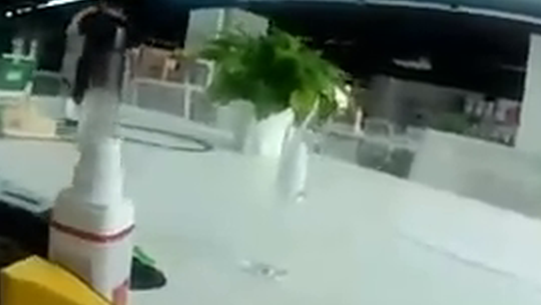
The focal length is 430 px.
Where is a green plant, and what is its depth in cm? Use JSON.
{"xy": [271, 71], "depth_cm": 93.1}
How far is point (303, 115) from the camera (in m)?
0.97
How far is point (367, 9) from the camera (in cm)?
503.2
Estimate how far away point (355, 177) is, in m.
1.04
